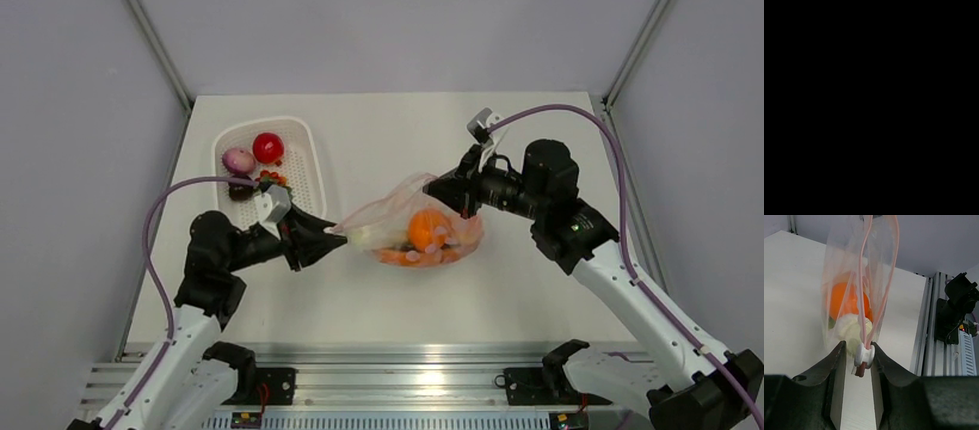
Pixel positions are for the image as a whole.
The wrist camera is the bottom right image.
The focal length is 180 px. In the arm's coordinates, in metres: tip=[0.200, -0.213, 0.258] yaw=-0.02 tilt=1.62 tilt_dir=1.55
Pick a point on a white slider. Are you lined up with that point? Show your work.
White slider: at (864, 355)
Spot straight below the gripper: (841, 423)
Error right in the image ≈ 0.001 m
Error up in the image ≈ -0.023 m, ignoring height (the point only appears above the landing spot because of the viewpoint)
Image right, in the arm's axes = (cos(yaw), sin(yaw)) = (cos(-0.02), sin(-0.02)) = (1.000, -0.020)
Image up, in the arm's axes = (-sin(yaw), cos(yaw)) = (0.020, 1.000)
Move = error right × image right + error up × image up = 0.001 × (1.000, -0.020) + (-0.023) × (0.020, 1.000) = (0.001, -0.023) m
New position = tip + move = (0.200, -0.213) + (0.001, -0.023) = (0.201, -0.236) m
Distance to move = √(0.001² + (-0.023)²) = 0.023 m
Lined up (within 0.02 m)? 0.023 ≥ 0.02, so no
